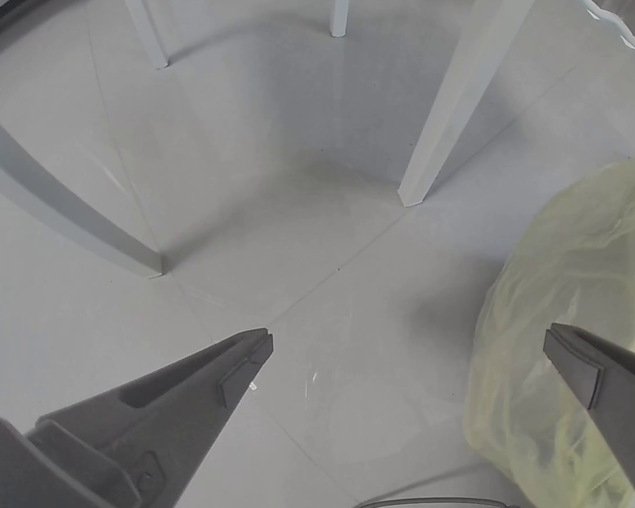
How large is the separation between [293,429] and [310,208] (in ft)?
0.818

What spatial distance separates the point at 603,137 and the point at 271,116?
64.4cm

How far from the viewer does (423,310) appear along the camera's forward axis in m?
0.334

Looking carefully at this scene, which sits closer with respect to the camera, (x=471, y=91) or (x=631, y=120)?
(x=471, y=91)

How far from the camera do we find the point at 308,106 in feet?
1.385

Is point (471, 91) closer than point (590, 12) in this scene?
Yes

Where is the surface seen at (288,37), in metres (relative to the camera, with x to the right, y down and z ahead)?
(-0.076, -0.391, 0.472)

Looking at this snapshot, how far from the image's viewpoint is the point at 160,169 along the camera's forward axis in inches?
15.80

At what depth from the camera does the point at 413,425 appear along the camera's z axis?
0.301m

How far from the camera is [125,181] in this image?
39.8 cm

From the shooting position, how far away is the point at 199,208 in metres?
0.382

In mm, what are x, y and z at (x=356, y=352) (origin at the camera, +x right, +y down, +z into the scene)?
(39, 108, 327)

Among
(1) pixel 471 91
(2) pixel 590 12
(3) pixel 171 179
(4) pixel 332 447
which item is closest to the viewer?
(1) pixel 471 91

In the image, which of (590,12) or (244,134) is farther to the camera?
(590,12)

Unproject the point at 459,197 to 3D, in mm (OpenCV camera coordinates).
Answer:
(191, -72, 370)

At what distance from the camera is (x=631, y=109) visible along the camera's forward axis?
1.346 feet

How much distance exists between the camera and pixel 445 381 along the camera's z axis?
1.021 feet

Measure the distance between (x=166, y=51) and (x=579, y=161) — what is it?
2.637 feet

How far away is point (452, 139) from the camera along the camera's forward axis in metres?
0.237

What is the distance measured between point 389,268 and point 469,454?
235 mm

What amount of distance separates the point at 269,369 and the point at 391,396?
0.132 m

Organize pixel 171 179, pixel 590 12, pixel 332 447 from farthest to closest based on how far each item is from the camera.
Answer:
pixel 590 12 → pixel 171 179 → pixel 332 447

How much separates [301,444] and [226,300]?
0.563 ft
